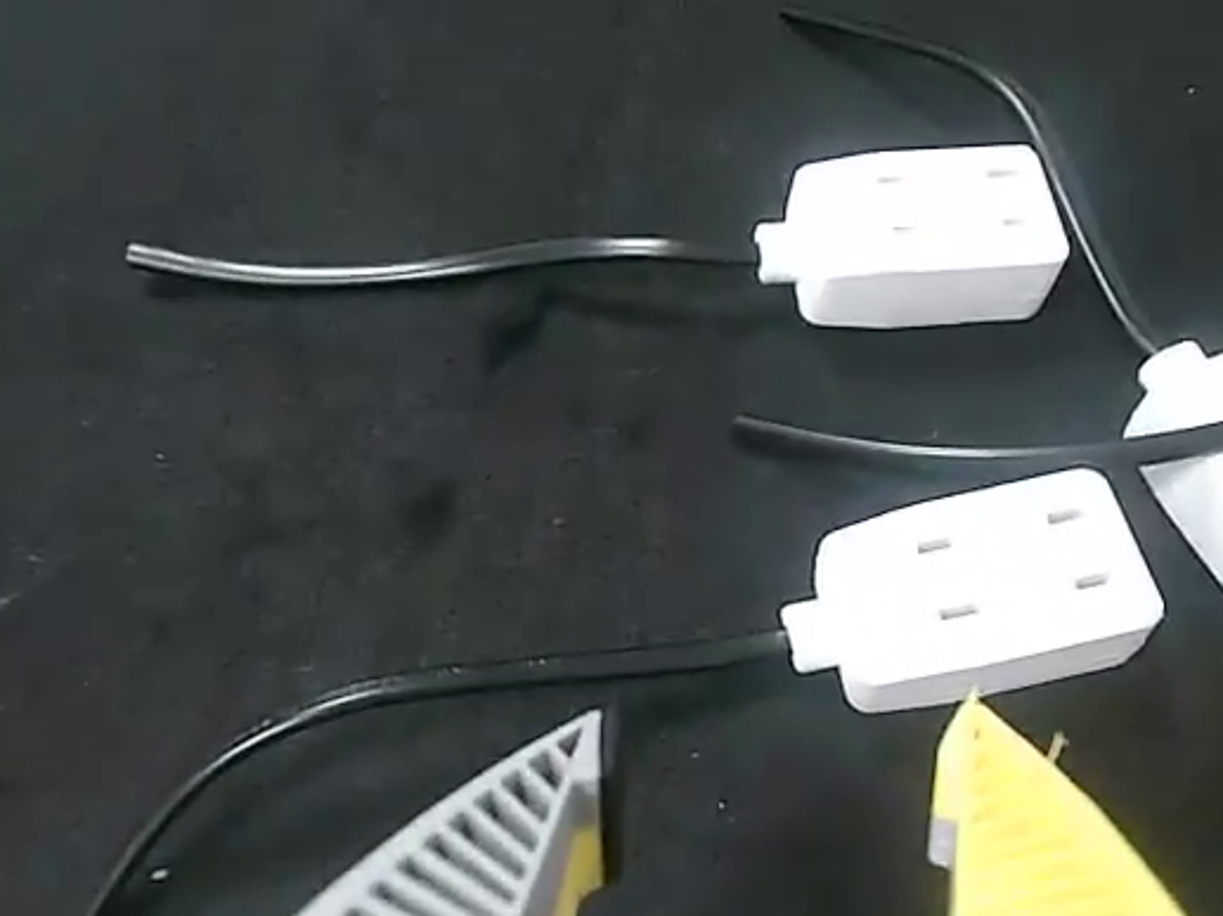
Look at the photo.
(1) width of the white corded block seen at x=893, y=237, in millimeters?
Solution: Approx. 33 mm
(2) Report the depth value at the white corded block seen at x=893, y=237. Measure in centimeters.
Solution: Approx. 20.3 cm
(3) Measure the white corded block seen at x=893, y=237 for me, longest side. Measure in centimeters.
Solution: Approx. 5.7 cm
